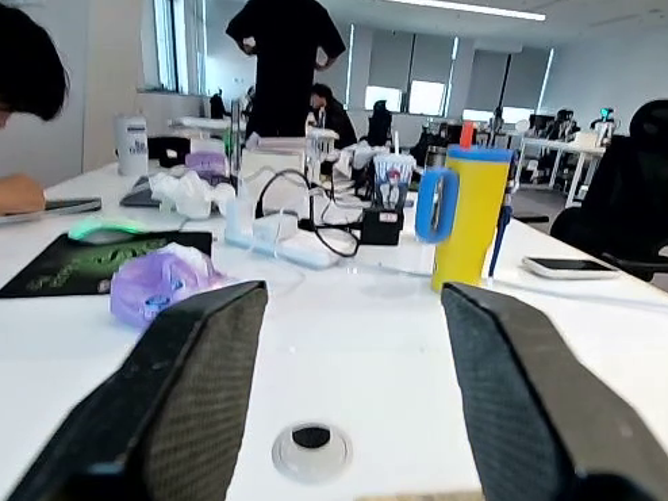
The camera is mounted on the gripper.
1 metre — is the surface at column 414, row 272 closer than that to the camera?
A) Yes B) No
A) Yes
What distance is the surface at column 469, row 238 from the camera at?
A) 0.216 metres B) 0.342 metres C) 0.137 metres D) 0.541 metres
D) 0.541 metres
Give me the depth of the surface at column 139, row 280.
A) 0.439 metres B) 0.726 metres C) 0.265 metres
A) 0.439 metres
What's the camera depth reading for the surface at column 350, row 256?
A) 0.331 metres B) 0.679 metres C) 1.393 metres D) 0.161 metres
B) 0.679 metres
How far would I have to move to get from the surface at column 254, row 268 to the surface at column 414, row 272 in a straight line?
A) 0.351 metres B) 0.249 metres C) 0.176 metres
B) 0.249 metres
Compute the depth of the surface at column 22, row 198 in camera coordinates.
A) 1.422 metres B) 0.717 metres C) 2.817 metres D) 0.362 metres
B) 0.717 metres
